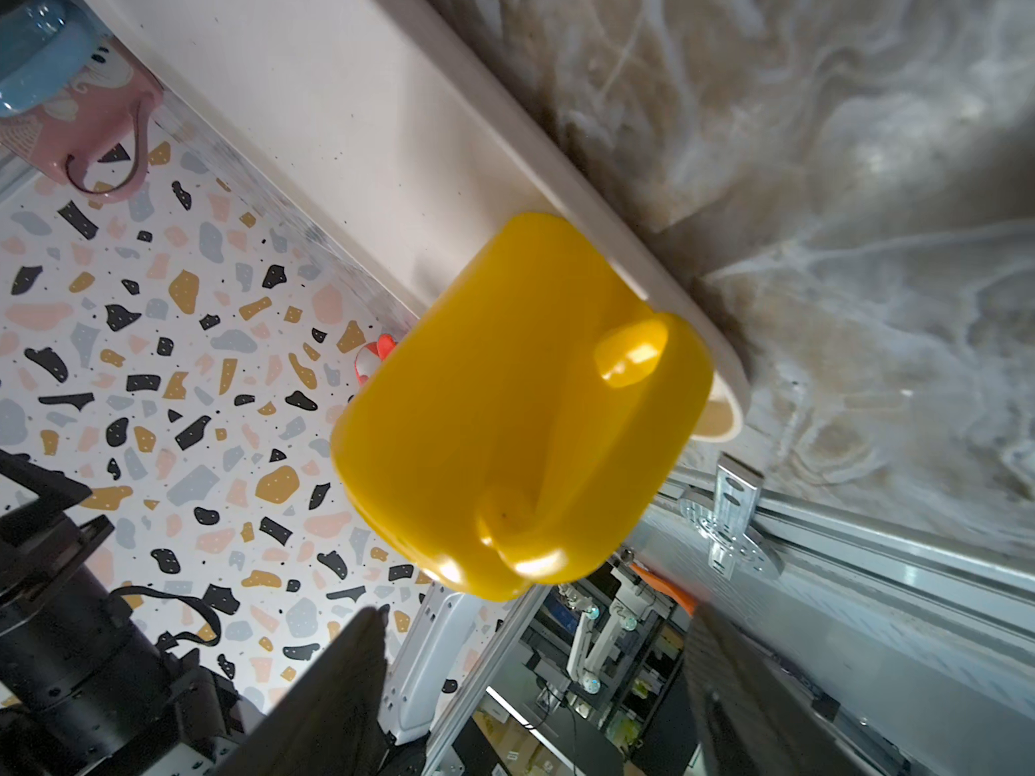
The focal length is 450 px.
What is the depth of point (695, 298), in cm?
12.5
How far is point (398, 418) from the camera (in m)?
0.11
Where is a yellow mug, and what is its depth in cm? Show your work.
Location: (513, 404)
Opposite edges: (413, 329), (639, 518)
Size in pixels = √((639 − 413)² + (518 − 329)²) = 295 px
Real size ≈ 7.2 cm
Depth = focal length × real size ÷ size in pixels = 450 × 7.2 ÷ 295 = 11.0 cm
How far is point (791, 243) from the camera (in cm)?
9.1
